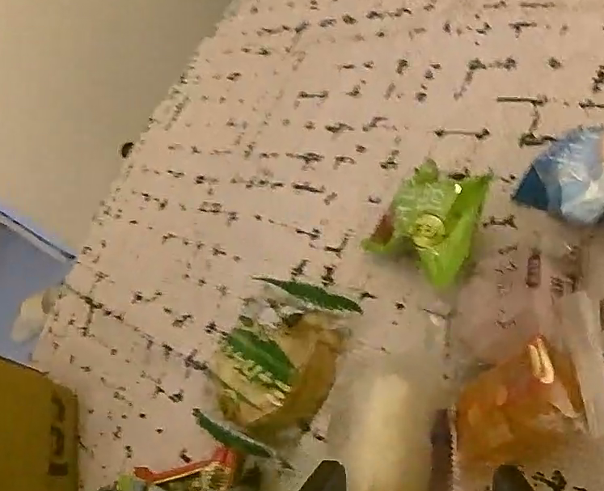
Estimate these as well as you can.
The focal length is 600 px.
What's the distance from my viewpoint to the point at [263, 307]? Round it. Say it as you would aloud.
Answer:
Twenty-four centimetres
Next, the distance between the point at [477, 436] and the point at [440, 53]. Round it. Say it as you would aloud.
Answer:
Nineteen centimetres
Tell me if the point at [242, 35] is nearer to the camera than 80 centimetres. True or false?
Answer:
True
what is distance of the point at [210, 40] to the camera
Round it. Say it as you would aloud.
Answer:
Forty-five centimetres
